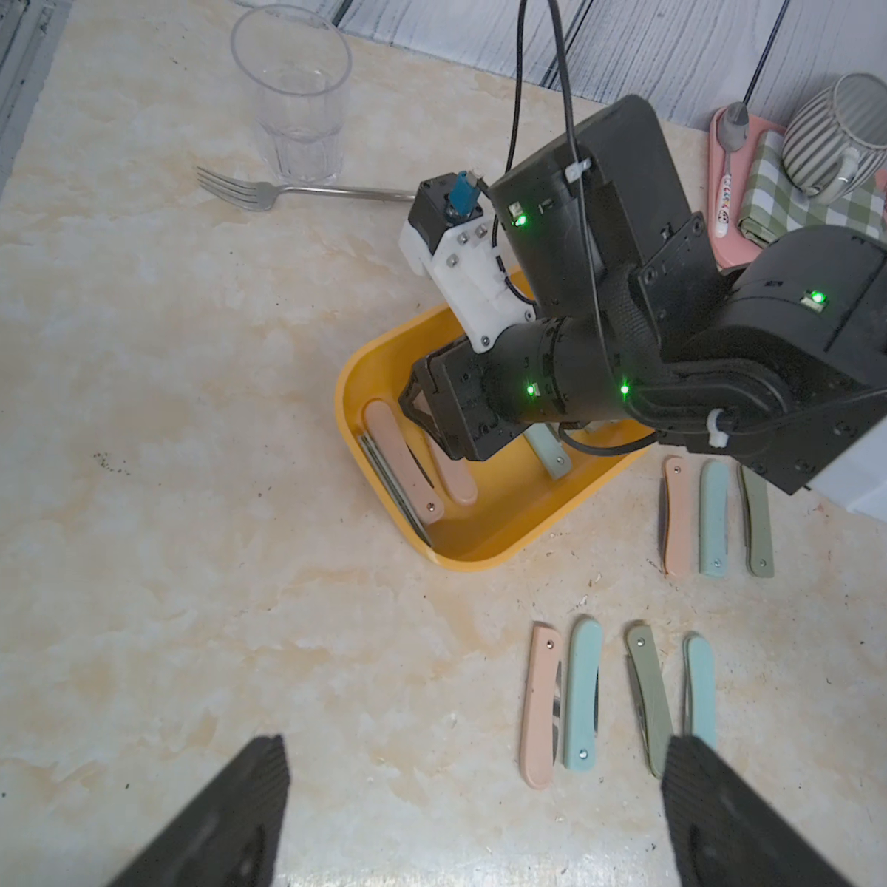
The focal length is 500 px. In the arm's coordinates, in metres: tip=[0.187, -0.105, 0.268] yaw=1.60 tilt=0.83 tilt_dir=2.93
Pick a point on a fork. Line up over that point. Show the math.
Fork: at (272, 192)
Going straight down, the gripper lands at: (361, 671)
Gap right in the image ≈ -0.094 m
Gap up in the image ≈ 0.353 m
Image right, in the arm's axes = (cos(yaw), sin(yaw)) = (cos(1.60), sin(1.60)) = (-0.029, 1.000)
Image up, in the arm's axes = (-sin(yaw), cos(yaw)) = (-1.000, -0.029)
Move = gap right × image right + gap up × image up = -0.094 × (-0.029, 1.000) + 0.353 × (-1.000, -0.029) = (-0.350, -0.104) m
Goal = tip + move = (0.187, -0.105) + (-0.350, -0.104) = (-0.163, -0.209) m
Distance to move = √((-0.350)² + (-0.104)²) = 0.365 m
Lined up before moving (within 0.02 m)? 0.365 ≥ 0.02, so no
